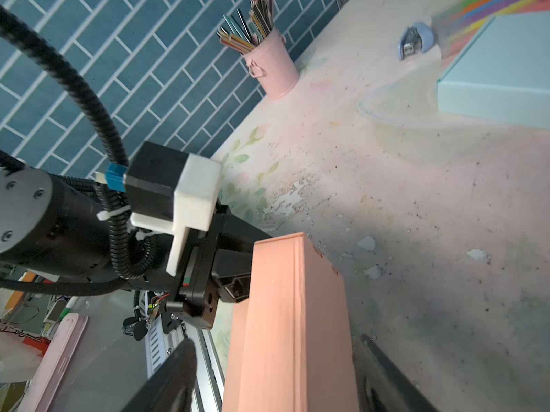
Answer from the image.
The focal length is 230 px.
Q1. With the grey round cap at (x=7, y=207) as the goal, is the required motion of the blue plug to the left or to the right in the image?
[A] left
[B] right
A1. [A] left

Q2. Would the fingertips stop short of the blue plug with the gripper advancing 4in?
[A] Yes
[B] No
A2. [B] No

